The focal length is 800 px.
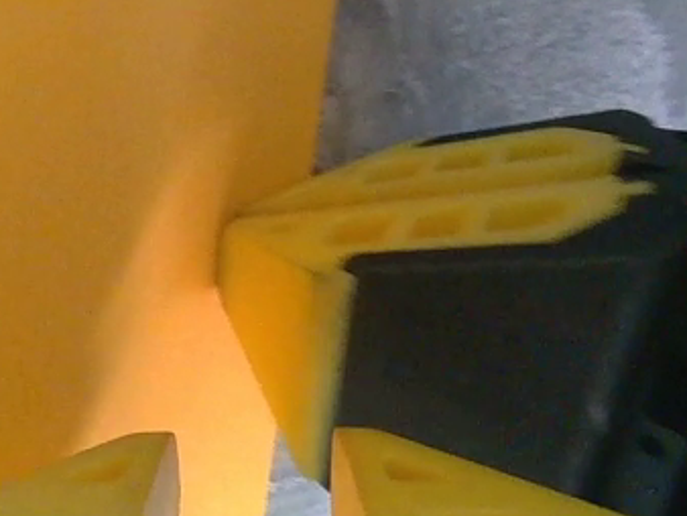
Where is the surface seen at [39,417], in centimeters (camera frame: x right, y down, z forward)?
(-4.8, 2.5, 12.3)

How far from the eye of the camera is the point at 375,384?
0.355ft

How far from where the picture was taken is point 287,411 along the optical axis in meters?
0.12

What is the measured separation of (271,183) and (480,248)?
0.156 feet

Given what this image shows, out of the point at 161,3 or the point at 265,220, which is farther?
the point at 265,220

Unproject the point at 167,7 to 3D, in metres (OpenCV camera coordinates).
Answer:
(-0.024, -0.035, 0.107)

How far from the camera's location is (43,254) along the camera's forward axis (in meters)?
0.11

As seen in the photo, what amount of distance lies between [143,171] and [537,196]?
0.184 feet

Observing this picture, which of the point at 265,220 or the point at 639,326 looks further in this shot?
the point at 265,220

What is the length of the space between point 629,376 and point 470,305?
0.02 metres

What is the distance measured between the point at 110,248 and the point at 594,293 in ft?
0.22

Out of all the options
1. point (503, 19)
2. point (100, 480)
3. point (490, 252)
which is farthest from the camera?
point (503, 19)

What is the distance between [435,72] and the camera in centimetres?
15.5

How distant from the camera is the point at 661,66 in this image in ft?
0.71

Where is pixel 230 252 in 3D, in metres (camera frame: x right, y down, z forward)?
(-0.019, -0.001, 0.129)

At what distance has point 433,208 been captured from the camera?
0.383 feet

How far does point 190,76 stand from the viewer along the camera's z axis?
11.5 cm

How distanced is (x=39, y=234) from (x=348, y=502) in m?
0.06

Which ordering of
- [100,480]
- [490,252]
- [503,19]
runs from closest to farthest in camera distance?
[100,480]
[490,252]
[503,19]

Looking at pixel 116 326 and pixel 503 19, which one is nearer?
pixel 116 326

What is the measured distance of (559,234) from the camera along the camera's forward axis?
0.10 meters

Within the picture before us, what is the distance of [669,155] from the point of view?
0.386ft

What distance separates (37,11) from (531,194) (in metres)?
0.07
